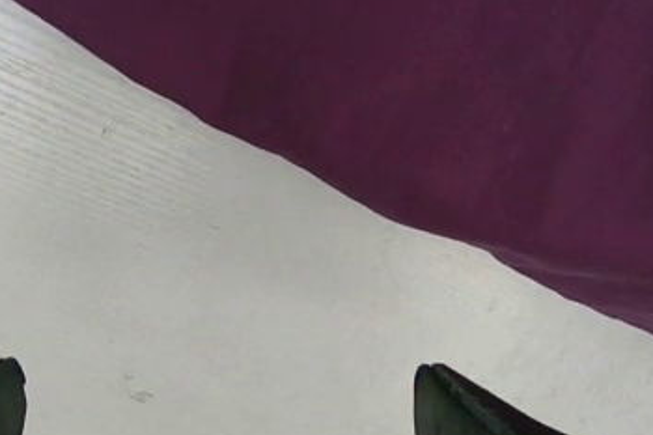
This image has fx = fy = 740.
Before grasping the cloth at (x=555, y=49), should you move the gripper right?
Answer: yep
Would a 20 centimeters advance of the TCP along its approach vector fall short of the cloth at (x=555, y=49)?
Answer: nope
